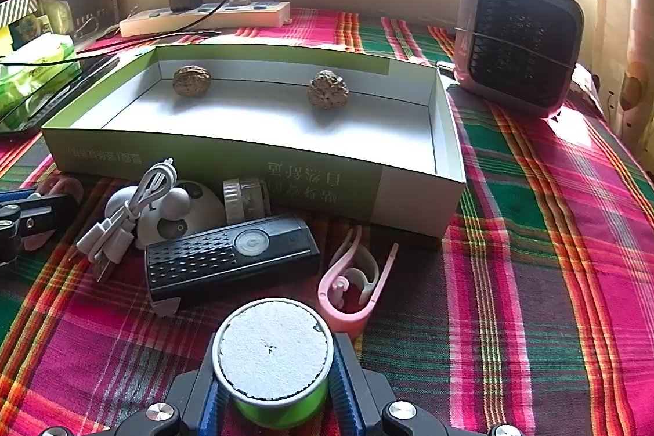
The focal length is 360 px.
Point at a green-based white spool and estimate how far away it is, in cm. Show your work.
Position in the image: (273, 347)
Opposite edges: (230, 393), (327, 326)
Size in the image = √((327 - 230)² + (393 - 326)²) = 118 px
True size ≈ 3.2 cm
Depth = focal length × true size / size in the image = 360 × 3.2 / 118 = 9.8 cm
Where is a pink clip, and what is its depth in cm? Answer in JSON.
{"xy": [354, 260], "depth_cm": 13.8}
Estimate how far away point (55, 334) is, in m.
0.13
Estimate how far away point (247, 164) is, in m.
0.16
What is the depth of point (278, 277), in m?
0.13
